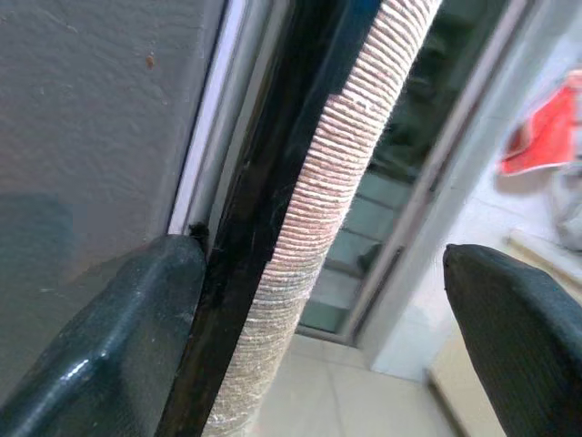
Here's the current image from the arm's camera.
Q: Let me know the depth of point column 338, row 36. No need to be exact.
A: The camera is 0.07 m from point column 338, row 36.
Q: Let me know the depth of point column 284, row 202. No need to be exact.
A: The camera is 0.08 m from point column 284, row 202.
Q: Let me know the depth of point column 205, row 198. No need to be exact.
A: The camera is 0.09 m from point column 205, row 198.
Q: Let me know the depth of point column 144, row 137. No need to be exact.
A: The camera is 0.09 m from point column 144, row 137.
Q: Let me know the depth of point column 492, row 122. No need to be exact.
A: The camera is 1.08 m from point column 492, row 122.
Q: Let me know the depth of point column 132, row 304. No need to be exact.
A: The camera is 0.06 m from point column 132, row 304.
